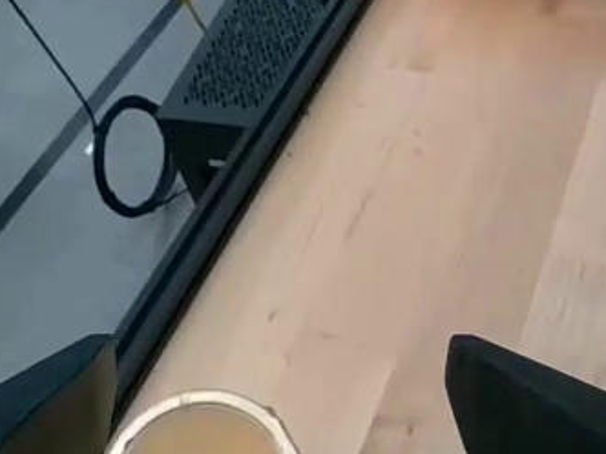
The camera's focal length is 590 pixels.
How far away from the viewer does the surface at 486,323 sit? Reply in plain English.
Maybe 0.29 m.
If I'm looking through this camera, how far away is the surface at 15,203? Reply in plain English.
It's 1.57 m away.
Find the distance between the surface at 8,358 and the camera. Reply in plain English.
That's 1.27 m.
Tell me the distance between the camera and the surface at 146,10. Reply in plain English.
That's 2.06 m.
